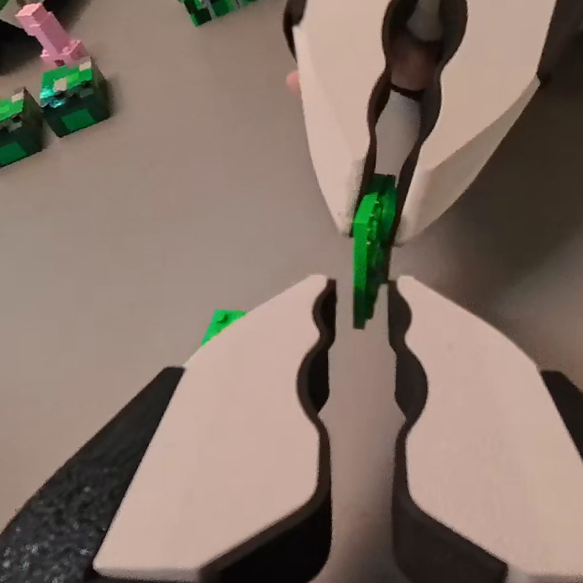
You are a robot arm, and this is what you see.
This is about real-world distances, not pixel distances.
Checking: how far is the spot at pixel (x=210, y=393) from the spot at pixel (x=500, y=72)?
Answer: Close to 108 millimetres.
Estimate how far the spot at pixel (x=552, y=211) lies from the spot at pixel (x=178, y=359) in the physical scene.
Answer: Best guess: 155 millimetres.
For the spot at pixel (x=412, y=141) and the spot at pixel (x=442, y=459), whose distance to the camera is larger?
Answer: My answer is the spot at pixel (x=412, y=141).
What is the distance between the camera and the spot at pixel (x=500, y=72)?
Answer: The depth is 132 millimetres.
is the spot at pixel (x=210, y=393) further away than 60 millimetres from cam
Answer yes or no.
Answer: yes
